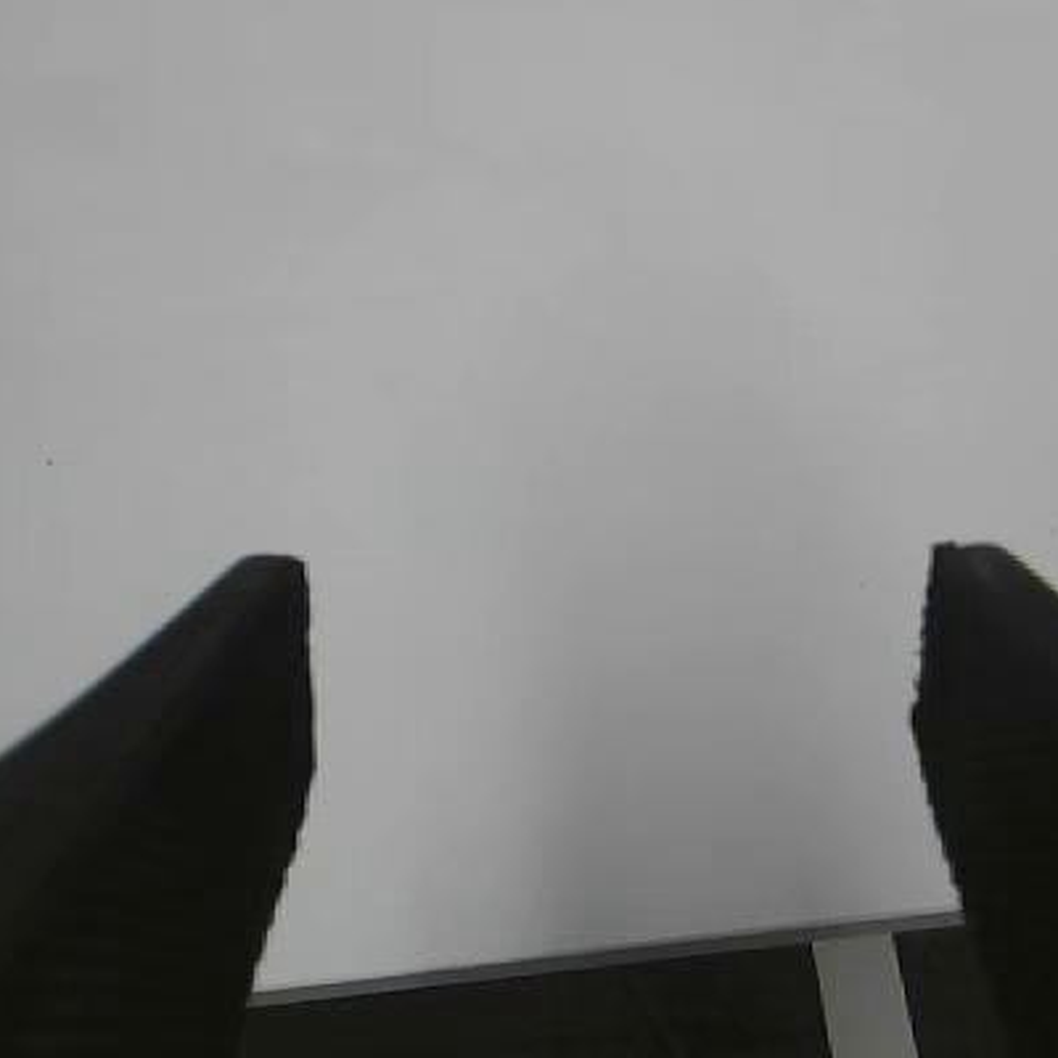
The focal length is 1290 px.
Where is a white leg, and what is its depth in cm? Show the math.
Pixel: (866, 1003)
Edges: (824, 1005), (902, 992)
Size in the image = √((902 − 824)² + (1005 − 992)²) = 79 px
Actual size ≈ 2.0 cm
Depth = focal length × actual size ÷ size in the image = 1290 × 2.0 ÷ 79 = 32.7 cm
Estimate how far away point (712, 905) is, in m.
0.326
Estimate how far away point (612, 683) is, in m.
0.360
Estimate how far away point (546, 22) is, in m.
0.524
